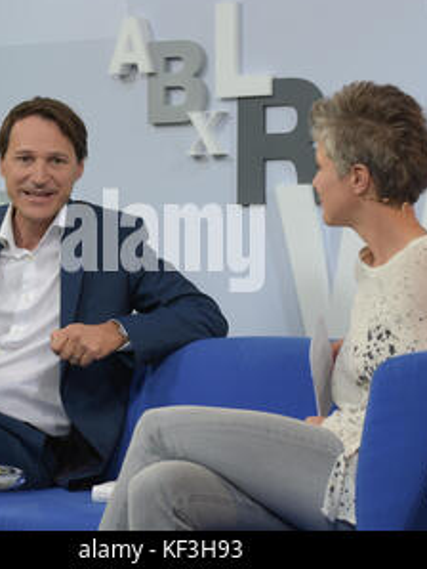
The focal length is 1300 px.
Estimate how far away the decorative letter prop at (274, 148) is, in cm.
390.8
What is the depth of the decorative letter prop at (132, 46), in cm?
413.3
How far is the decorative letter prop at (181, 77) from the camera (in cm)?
405.9
